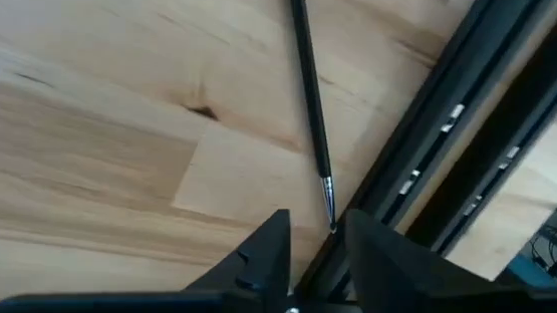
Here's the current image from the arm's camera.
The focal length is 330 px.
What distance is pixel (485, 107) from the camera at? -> 16.8 cm.
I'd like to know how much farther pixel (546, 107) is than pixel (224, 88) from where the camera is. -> 3.3 cm.
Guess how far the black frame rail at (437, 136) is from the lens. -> 15.5 cm.
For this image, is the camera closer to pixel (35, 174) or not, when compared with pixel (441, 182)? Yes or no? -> Yes.
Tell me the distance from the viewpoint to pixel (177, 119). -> 13.0 cm.
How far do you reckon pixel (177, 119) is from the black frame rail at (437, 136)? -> 11.9 cm.
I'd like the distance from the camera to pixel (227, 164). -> 14.6 cm.
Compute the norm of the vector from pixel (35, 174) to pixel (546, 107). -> 23.6 cm.
